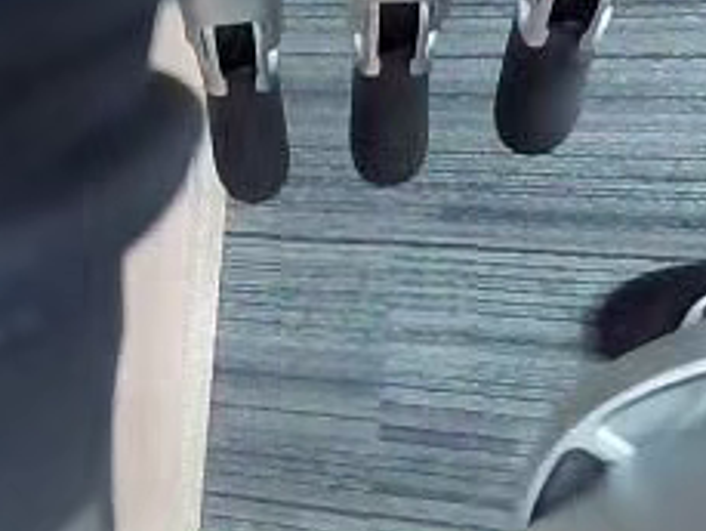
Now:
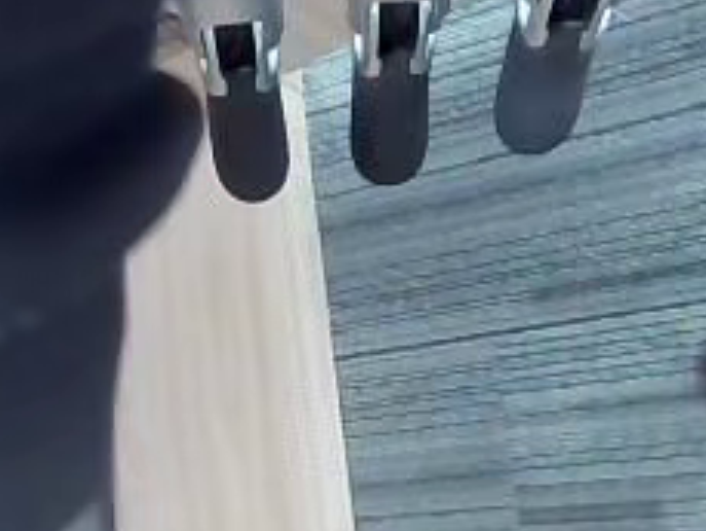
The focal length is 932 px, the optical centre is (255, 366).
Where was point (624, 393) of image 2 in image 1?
[507, 330]
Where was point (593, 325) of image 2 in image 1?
[493, 256]
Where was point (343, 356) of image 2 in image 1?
[235, 233]
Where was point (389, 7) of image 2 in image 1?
on the gripper
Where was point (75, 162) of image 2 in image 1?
on the gripper
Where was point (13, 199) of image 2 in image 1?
on the gripper
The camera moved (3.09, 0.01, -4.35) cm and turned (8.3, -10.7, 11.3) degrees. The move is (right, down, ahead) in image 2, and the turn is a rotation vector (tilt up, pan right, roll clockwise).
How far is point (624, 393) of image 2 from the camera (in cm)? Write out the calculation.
Match in image 1: (507, 330)
Lens distortion: small
With the camera's turn undone = (507, 330) rotated by (-8.3, 10.7, -11.3) degrees = (706, 397)
Shift in x = 706 - 624 = 82 px
Pixels from centre = 706 - 255 = 451 px
Depth = (focal length * move right - pixels from centre * move ahead) / shift = (932 * 3.09 - 451 * (-4.35)) / 82 = (2879.88 - (-1961.85)) / 82 = 4841.73 / 82 = 59.0 cm
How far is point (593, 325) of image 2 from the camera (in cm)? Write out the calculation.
Match in image 1: (493, 256)
Lens distortion: small
With the camera's turn undone = (493, 256) rotated by (-8.3, 10.7, -11.3) degrees = (671, 324)
Shift in x = 671 - 593 = 78 px
Pixels from centre = 671 - 255 = 416 px
Depth = (focal length * move right - pixels from centre * move ahead) / shift = (932 * 3.09 - 416 * (-4.35)) / 78 = (2879.88 - (-1809.6)) / 78 = 4689.48 / 78 = 60.1 cm
